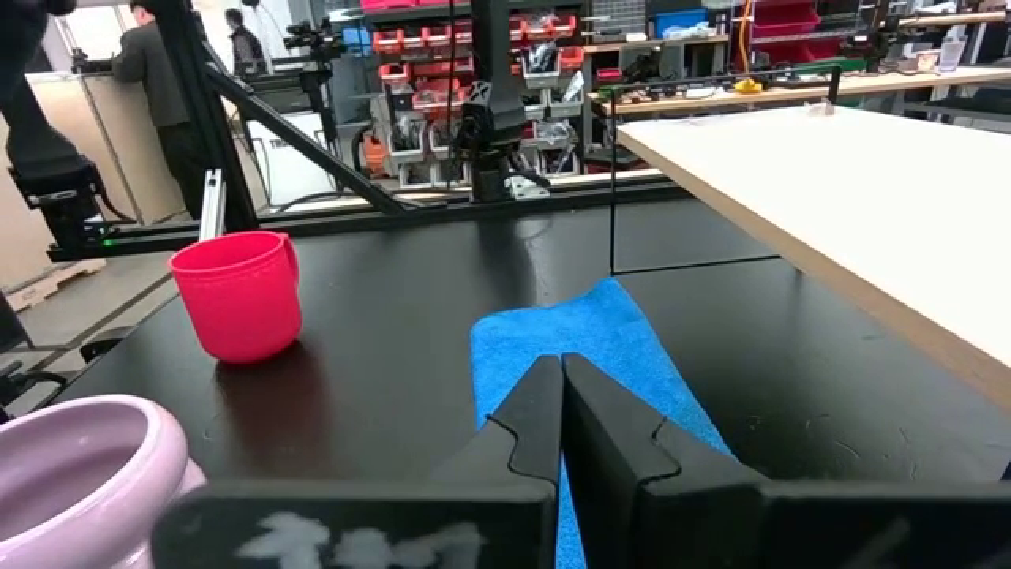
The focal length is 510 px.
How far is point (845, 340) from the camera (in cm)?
38.4
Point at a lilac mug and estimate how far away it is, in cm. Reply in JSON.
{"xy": [97, 465], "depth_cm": 21.3}
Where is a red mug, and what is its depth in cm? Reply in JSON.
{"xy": [237, 269], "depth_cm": 38.4}
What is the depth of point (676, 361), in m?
0.378
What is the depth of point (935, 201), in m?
0.221
